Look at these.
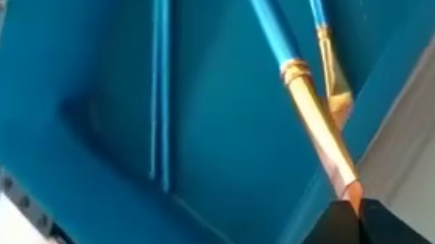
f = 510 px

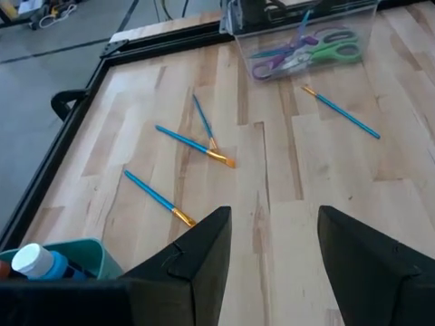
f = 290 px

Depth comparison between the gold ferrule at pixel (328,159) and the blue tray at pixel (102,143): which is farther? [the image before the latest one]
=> The blue tray
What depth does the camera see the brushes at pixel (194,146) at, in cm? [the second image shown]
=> 47.0 cm
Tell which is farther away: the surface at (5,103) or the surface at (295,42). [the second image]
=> The surface at (5,103)
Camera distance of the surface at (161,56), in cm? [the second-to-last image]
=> 30.4 cm
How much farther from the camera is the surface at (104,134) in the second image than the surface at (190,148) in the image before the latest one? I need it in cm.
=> 26.1 cm
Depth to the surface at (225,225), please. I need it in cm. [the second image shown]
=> 8.8 cm
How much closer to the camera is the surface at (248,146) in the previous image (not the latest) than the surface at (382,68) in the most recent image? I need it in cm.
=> 19.4 cm
